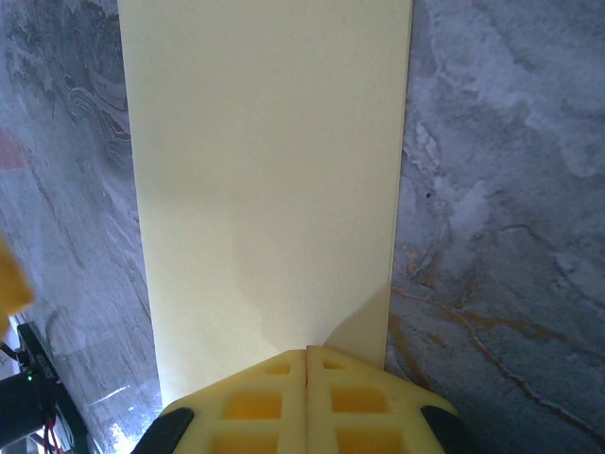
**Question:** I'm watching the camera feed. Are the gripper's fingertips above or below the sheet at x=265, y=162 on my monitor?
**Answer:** below

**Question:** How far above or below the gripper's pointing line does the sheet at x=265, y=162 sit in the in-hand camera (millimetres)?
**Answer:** 47 up

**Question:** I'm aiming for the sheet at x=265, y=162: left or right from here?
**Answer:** left

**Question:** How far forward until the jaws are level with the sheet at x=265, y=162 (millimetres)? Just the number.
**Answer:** 21

